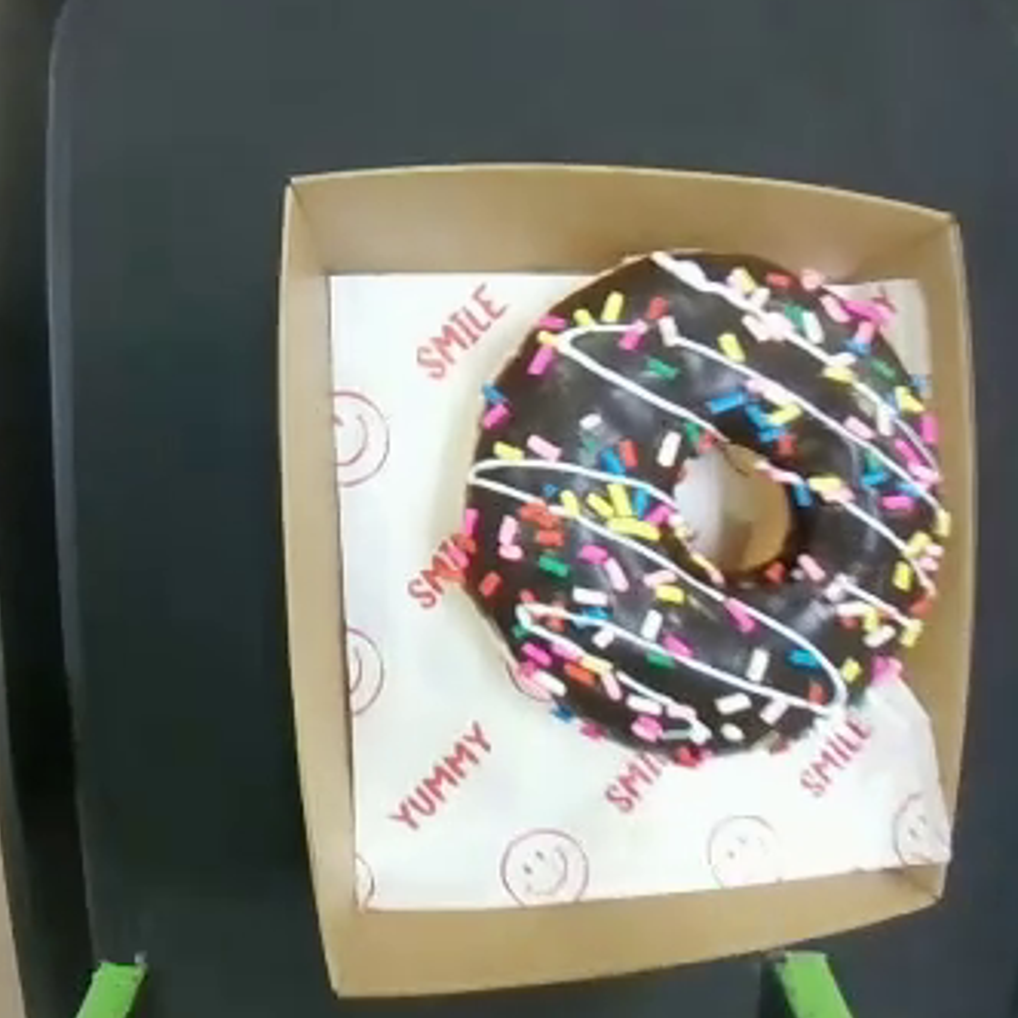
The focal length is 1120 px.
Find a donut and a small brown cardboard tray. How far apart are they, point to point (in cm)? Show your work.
Donut: pixel (679, 357), depth ≈ 17.3 cm
Small brown cardboard tray: pixel (455, 219), depth ≈ 17.9 cm
Difference across the image ≈ 4.4 cm
Depth difference = 17.9 - 17.3 = 0.6 cm
Distance = √(difference across the image² + depth difference²) = √(4.4² + 0.6²) = 4.4 cm
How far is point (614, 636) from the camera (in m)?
0.181
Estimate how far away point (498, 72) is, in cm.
18.4
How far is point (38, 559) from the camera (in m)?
0.198
